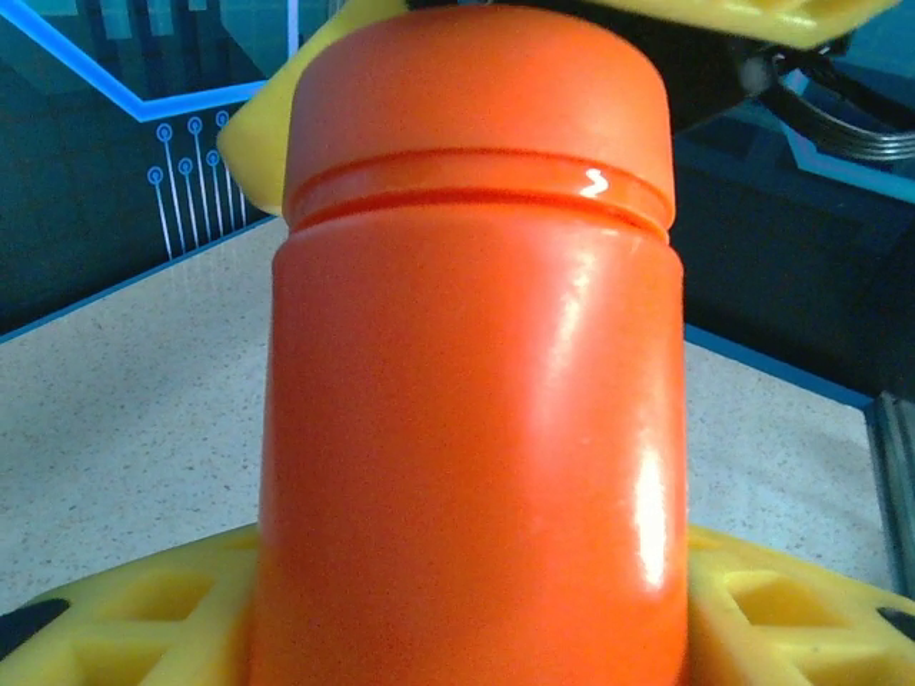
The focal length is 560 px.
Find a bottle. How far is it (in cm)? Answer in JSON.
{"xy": [472, 400], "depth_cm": 5.0}
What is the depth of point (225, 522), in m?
0.366
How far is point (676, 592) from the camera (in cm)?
5.8
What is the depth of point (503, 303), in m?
0.050
